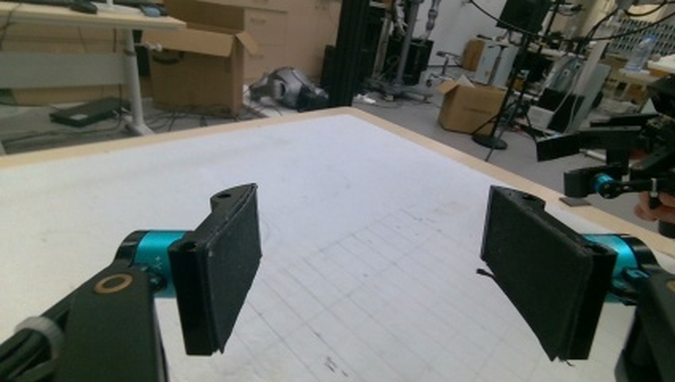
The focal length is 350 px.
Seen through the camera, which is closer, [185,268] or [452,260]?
[185,268]

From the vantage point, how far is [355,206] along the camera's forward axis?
0.364 metres

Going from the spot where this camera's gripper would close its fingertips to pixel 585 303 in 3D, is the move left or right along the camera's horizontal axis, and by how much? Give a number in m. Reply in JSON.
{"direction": "right", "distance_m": 0.038}

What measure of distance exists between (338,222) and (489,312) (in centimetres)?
15.0

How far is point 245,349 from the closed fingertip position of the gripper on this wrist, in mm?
141

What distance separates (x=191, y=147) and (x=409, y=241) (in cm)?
28.6

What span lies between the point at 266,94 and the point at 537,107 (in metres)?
2.261

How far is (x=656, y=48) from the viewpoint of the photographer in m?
2.487

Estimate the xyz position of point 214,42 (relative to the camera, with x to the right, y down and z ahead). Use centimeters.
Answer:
(-71.5, -86.1, 198.8)

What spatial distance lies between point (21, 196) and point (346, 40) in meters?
1.275

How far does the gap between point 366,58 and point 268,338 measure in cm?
337.9

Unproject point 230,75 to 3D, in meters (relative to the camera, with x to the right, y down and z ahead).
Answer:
(-0.667, -0.715, 2.133)

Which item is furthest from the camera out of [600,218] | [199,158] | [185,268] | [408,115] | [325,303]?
[408,115]

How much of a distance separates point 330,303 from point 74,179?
27.7 centimetres

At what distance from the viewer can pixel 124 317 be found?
5.4cm

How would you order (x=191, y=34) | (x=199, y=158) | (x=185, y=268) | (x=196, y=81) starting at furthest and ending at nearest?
(x=196, y=81) > (x=191, y=34) > (x=199, y=158) > (x=185, y=268)

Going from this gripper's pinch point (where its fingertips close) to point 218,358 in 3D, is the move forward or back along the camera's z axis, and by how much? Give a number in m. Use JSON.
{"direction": "forward", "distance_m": 0.083}

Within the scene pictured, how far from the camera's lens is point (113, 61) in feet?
5.436

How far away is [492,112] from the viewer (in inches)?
107.06

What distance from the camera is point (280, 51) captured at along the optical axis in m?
2.837

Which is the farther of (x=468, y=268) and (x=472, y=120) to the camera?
(x=472, y=120)

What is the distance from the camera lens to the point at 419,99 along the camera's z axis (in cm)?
356.9

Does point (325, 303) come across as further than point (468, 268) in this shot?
No

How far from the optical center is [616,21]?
9.608 feet

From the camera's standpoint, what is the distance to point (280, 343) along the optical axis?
0.212 meters

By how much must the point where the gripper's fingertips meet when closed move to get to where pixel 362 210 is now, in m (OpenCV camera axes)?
(0.016, 0.013, 0.245)

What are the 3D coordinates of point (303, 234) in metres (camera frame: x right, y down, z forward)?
(-0.031, 0.039, 0.309)
